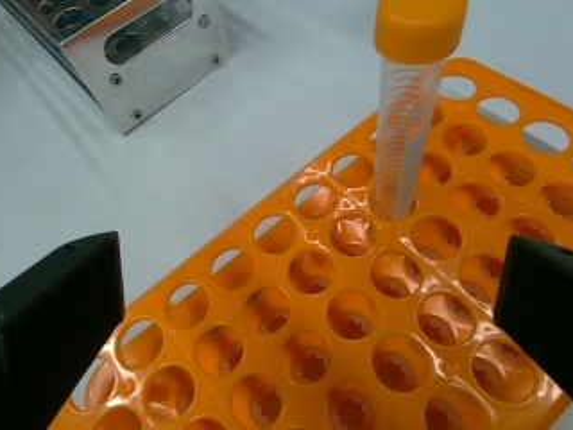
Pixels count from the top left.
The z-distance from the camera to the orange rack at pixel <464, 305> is 14 centimeters.
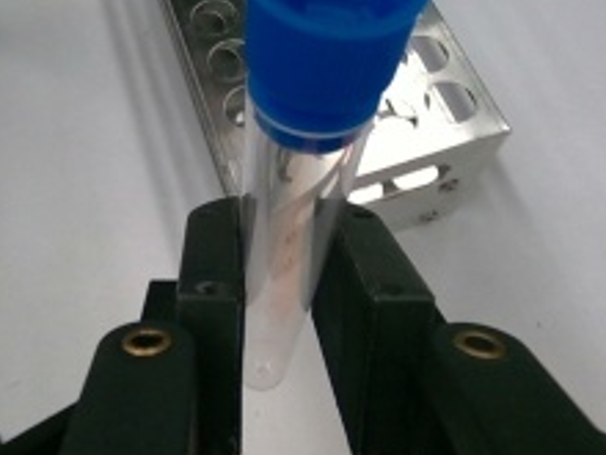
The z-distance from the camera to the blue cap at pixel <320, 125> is 6 centimeters.
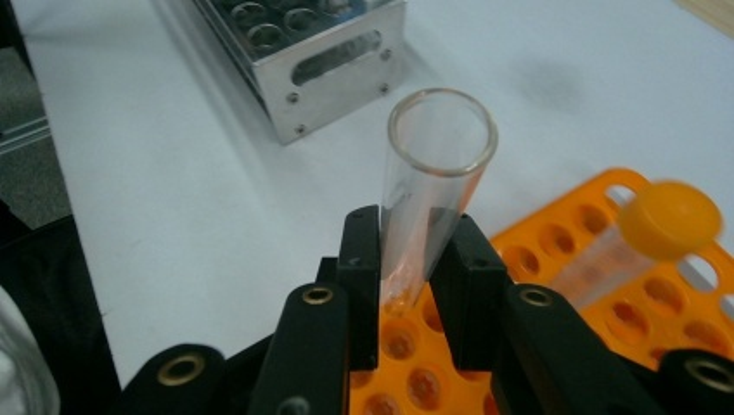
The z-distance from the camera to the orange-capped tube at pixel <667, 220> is 10 centimeters.
